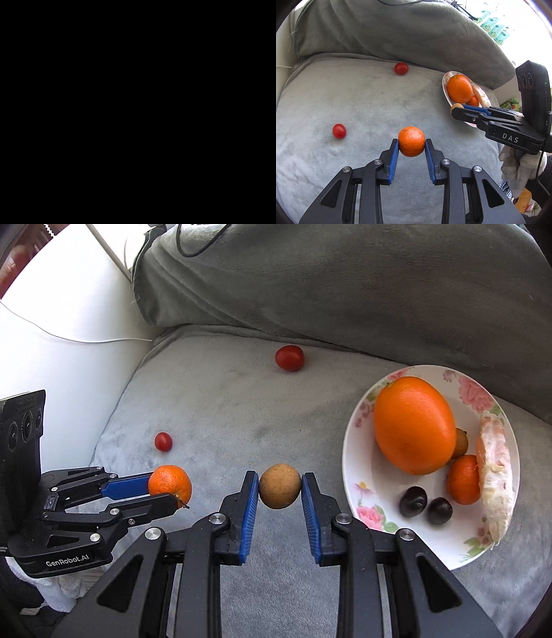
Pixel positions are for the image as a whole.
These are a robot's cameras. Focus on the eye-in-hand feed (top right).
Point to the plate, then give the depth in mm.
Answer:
(444, 82), 248 mm

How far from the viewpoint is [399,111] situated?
20.6 centimetres

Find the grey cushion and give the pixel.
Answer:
[362,103]

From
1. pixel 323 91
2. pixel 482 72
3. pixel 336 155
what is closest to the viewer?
pixel 336 155

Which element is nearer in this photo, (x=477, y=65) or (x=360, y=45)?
(x=360, y=45)

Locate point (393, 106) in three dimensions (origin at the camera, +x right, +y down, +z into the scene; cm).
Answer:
(-3.6, -1.5, 20.6)

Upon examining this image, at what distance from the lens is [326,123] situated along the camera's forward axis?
145mm

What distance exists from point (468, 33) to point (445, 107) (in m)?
0.204

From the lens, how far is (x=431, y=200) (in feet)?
0.488

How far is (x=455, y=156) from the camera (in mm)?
205

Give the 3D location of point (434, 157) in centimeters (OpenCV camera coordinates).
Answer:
(1.9, 3.7, 8.5)

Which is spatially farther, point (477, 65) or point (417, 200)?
point (477, 65)

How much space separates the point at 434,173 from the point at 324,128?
18.7cm

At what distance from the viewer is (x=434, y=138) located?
208 millimetres

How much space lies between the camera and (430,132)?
0.210 metres

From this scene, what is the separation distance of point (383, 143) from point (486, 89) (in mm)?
483

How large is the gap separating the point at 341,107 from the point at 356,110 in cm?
3.1

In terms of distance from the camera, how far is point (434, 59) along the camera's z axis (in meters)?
0.263

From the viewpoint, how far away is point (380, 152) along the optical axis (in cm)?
16.4
